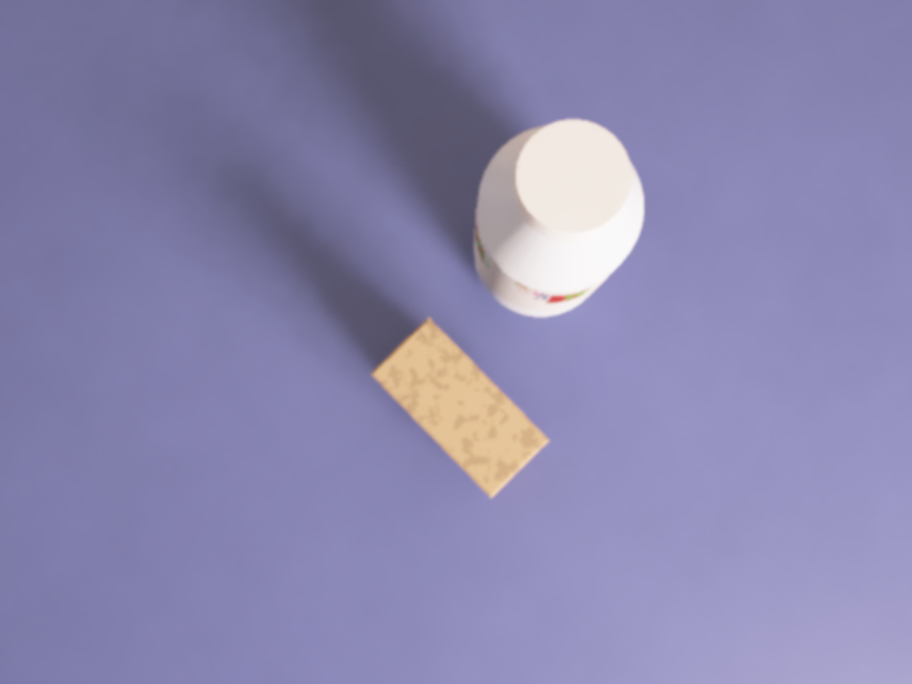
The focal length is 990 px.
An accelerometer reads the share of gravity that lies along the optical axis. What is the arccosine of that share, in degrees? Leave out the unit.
5
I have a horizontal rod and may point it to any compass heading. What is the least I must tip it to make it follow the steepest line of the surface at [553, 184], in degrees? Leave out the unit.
0
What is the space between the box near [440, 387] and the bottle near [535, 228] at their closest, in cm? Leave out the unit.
2.6
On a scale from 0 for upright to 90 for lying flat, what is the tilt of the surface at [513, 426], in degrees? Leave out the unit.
90
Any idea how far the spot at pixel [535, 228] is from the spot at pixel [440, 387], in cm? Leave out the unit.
5.6
